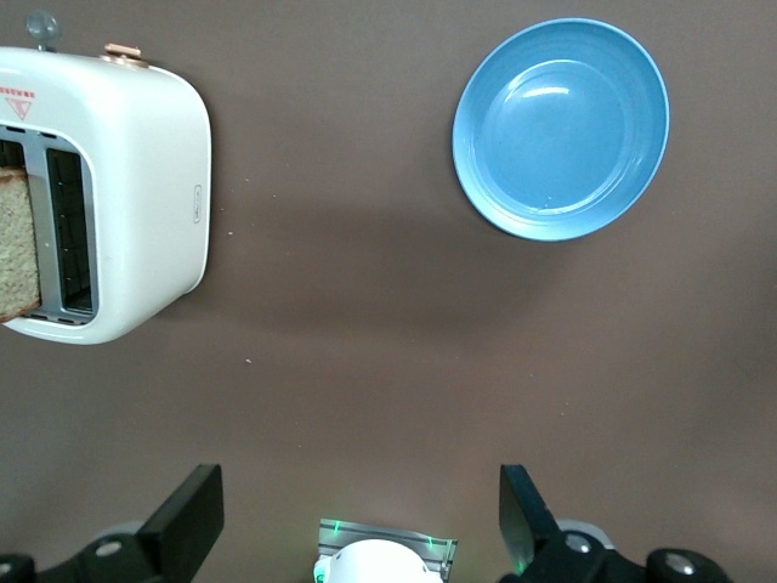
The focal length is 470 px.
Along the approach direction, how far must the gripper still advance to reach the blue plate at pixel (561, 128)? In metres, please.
Close to 0.309 metres.
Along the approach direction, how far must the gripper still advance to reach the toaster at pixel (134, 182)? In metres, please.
Close to 0.202 metres.
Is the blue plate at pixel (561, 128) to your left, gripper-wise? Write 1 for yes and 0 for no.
0
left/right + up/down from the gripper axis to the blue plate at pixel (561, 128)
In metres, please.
The gripper should go 0.174 metres right and 0.199 metres up.
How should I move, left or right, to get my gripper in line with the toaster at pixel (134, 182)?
left
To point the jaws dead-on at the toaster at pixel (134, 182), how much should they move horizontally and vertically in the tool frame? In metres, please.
To line the gripper up with the toaster at pixel (134, 182) in its own frame, it should move 0.186 metres left and 0.131 metres up.
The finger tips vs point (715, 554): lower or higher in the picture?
In the picture, the finger tips appear higher than point (715, 554).
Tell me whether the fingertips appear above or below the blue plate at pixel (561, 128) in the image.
The fingertips appear below the blue plate at pixel (561, 128) in the image.
